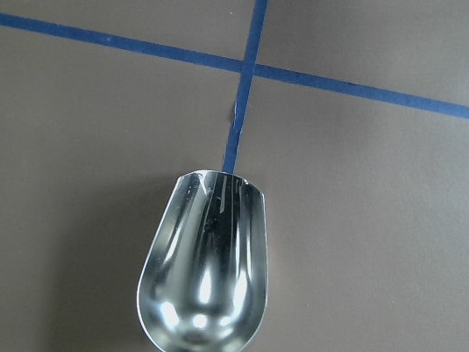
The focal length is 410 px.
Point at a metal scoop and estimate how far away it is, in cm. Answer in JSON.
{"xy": [202, 296], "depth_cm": 31.7}
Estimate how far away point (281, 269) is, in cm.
35.0
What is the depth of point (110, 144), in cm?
34.2
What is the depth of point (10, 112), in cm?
33.9
